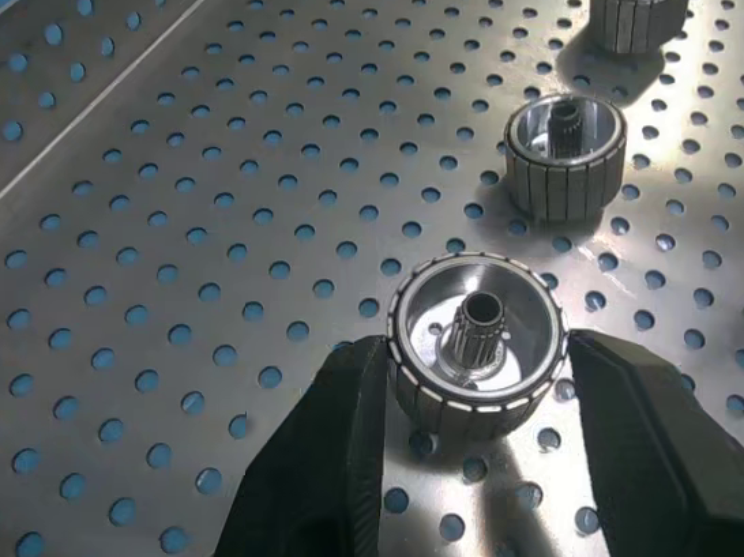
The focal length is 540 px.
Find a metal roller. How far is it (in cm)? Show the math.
Pixel: (635, 8)
Edges: (590, 14), (686, 14)
Apparent size = 686 − 590 = 96 px
Actual size ≈ 3.4 cm
Depth = focal length × actual size ÷ apparent size = 540 × 3.4 ÷ 96 = 19.1 cm
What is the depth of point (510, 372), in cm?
11.6
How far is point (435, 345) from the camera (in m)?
0.12
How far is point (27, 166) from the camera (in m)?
0.17
